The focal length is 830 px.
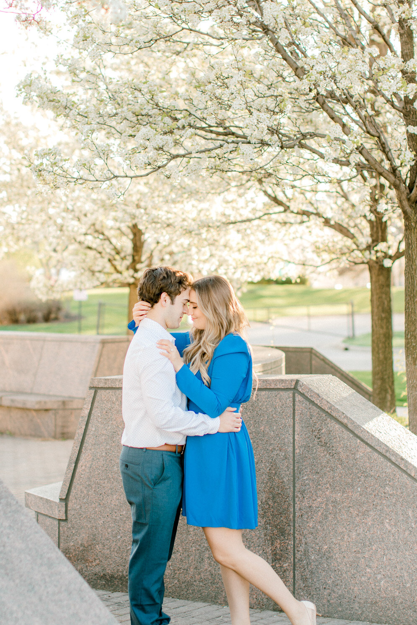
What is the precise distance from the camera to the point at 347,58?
6.76 meters

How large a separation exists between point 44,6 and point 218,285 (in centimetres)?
184

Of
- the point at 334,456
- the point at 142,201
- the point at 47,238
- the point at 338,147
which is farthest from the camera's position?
the point at 47,238

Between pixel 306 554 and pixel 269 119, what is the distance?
3868mm

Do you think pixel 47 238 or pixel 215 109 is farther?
pixel 47 238

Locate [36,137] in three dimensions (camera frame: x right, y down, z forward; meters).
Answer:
(-3.45, -3.50, 16.49)

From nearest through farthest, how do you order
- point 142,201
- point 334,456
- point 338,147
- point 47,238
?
1. point 334,456
2. point 338,147
3. point 142,201
4. point 47,238

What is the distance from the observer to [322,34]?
23.6ft

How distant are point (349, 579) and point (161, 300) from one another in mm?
2044

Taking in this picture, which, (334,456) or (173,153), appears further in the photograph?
(173,153)

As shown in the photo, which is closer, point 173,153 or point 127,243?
point 173,153

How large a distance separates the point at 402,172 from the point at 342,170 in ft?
6.72

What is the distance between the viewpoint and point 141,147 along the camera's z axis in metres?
7.40

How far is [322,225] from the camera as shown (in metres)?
12.5

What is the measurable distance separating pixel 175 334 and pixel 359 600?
1.87 meters

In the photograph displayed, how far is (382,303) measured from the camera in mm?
12036

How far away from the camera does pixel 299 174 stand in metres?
9.33

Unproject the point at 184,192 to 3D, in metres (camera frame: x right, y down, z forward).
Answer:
(-0.31, -1.55, 10.63)

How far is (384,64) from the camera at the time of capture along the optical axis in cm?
681

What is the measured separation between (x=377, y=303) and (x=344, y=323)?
117 feet

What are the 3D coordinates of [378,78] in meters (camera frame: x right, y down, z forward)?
(1.41, -1.94, 6.88)

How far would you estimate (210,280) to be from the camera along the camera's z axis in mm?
4129

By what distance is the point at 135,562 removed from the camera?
412 cm
